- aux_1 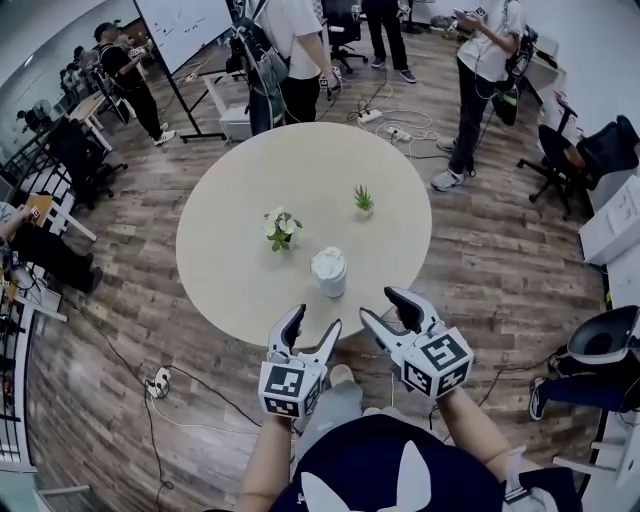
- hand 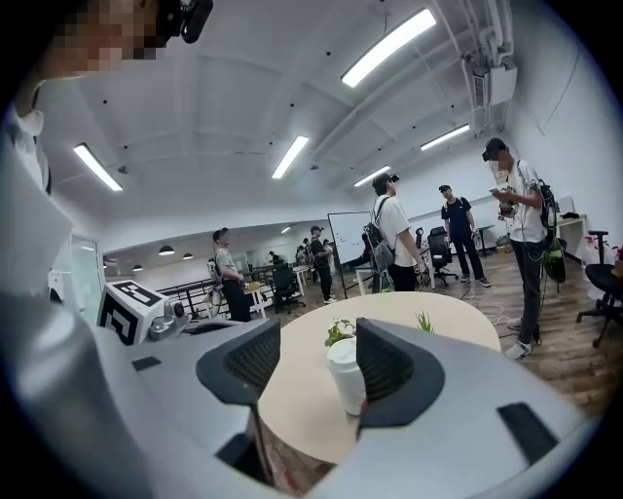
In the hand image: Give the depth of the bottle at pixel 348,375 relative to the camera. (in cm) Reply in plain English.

In camera coordinates, the bottle at pixel 348,375 has a depth of 21 cm.

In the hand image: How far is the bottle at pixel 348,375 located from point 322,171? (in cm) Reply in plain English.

Measured in 3D, the distance from the bottle at pixel 348,375 to point 322,171 is 420 cm.

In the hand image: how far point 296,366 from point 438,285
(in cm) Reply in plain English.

The distance separating point 296,366 and point 438,285 is roughly 287 cm.

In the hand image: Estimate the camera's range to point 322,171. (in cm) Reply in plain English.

In camera coordinates, point 322,171 has a depth of 373 cm.

